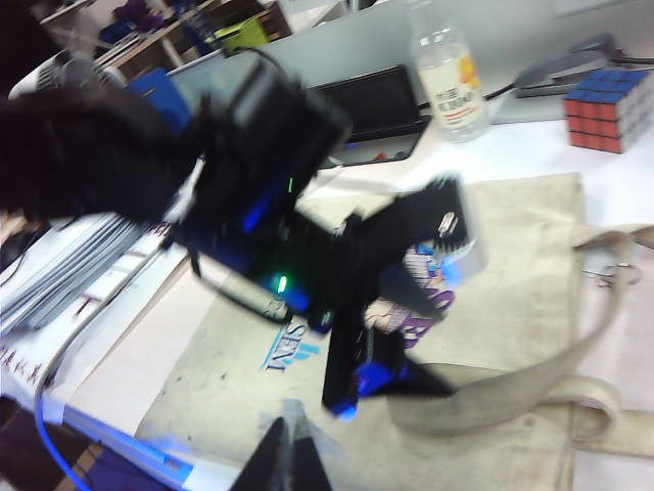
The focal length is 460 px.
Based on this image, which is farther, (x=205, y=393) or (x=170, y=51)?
(x=170, y=51)

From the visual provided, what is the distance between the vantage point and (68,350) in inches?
24.96

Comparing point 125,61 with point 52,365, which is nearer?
point 52,365

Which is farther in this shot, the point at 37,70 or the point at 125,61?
the point at 125,61

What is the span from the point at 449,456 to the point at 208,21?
1.029 m

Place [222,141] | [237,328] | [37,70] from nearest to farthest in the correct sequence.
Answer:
[222,141], [237,328], [37,70]

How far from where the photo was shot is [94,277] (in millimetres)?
731

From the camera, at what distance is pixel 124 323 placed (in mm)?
630

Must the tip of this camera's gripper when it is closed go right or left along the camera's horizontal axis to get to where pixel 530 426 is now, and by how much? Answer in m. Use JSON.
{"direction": "right", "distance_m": 0.141}

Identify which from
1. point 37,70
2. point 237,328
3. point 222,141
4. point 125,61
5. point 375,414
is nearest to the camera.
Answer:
point 222,141

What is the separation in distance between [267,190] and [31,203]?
11.6 cm

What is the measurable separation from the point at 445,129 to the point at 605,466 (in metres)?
0.444

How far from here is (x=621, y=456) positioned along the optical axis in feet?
0.913

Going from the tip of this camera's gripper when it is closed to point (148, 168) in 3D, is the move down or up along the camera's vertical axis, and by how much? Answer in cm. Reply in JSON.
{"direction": "up", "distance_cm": 7.5}

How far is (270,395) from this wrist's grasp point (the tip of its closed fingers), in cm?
34.9

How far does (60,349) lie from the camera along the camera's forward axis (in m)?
0.629

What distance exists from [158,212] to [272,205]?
5.9 cm

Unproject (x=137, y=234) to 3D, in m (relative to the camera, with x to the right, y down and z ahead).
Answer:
(-0.321, -0.015, 0.766)

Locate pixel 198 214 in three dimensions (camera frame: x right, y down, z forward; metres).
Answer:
(-0.073, -0.016, 0.253)

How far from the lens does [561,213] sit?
41.6 centimetres

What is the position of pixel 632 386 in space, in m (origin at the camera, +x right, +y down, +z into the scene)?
(0.196, 0.093, 0.306)

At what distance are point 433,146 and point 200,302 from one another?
37.6cm

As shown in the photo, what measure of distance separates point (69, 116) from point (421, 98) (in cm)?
59.7

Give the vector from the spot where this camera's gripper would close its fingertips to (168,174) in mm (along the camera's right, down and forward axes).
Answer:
(-76, -73, 143)

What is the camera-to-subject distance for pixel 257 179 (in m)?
0.245

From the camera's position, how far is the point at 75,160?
8.75 inches

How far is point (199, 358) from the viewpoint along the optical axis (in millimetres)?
512
